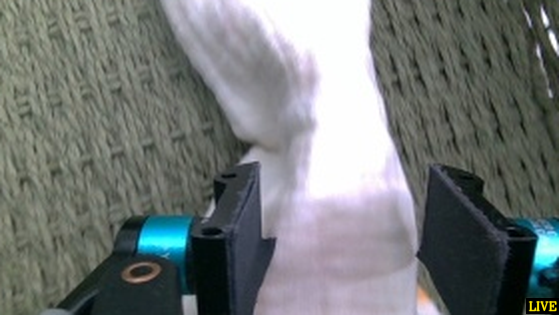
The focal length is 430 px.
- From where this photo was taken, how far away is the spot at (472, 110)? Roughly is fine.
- 16 cm
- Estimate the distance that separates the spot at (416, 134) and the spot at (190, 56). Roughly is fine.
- 9 cm
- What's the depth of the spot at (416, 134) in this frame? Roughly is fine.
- 16 cm
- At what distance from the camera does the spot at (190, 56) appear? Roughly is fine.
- 15 cm
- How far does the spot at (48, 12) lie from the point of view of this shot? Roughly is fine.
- 16 cm
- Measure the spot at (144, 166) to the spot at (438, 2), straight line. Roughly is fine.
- 13 cm
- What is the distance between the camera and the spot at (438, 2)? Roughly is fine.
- 17 cm
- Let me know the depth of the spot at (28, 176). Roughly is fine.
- 15 cm
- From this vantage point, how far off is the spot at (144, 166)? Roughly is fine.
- 15 cm
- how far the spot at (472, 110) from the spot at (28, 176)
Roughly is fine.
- 16 cm
